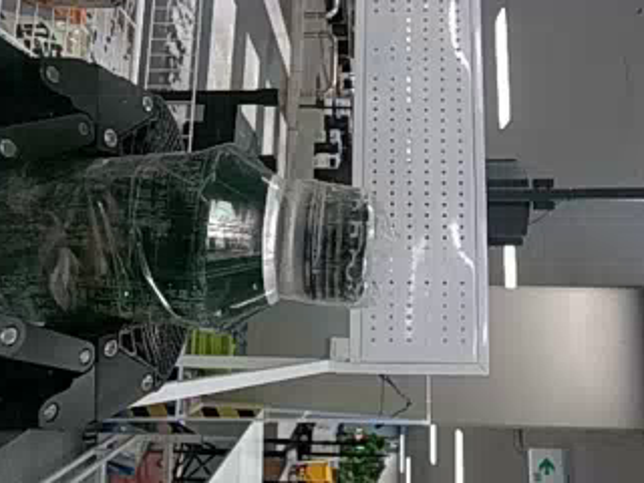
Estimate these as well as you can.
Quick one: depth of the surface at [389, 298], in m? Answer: 0.585
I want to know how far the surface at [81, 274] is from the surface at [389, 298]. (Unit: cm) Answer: 49.4
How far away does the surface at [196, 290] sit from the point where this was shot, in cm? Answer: 11.5
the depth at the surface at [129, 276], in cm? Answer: 11.7
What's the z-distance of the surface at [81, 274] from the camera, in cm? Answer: 12.1
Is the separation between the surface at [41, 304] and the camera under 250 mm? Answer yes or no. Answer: yes
